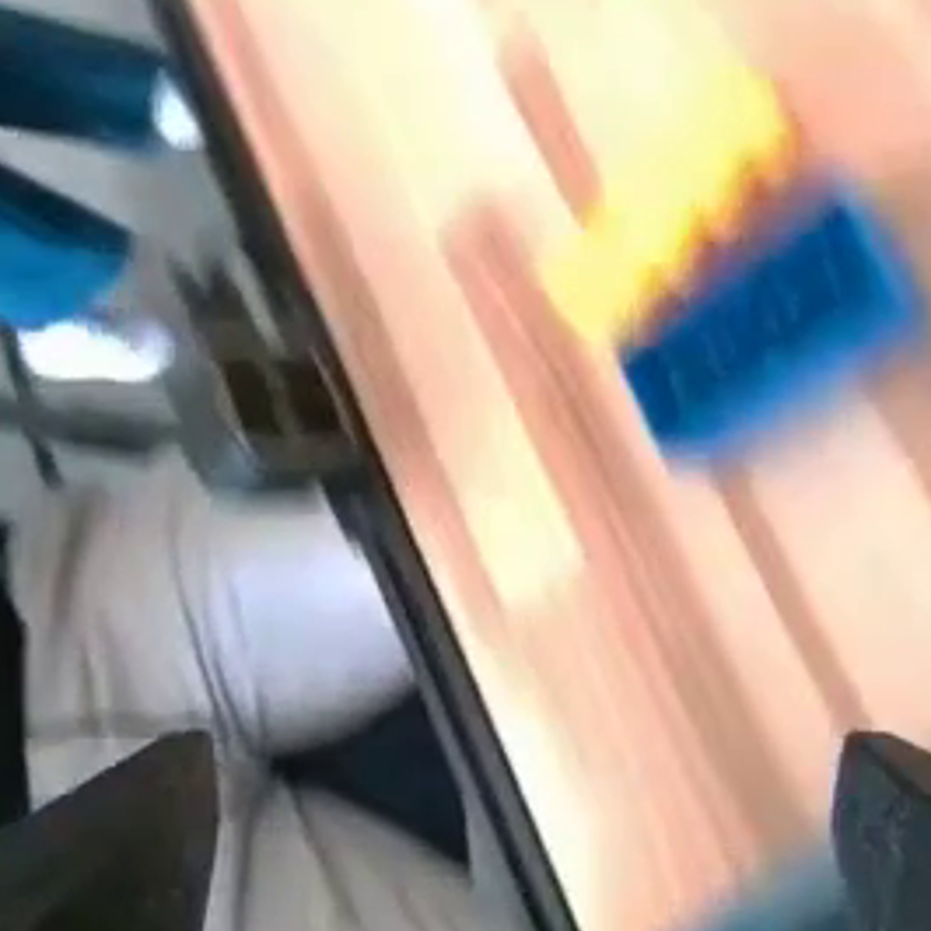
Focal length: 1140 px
Tip to tip, the blue block at 810,309 measures about 0.06 metres.
The span of the blue block at 810,309 from edge to edge is 0.04 metres.
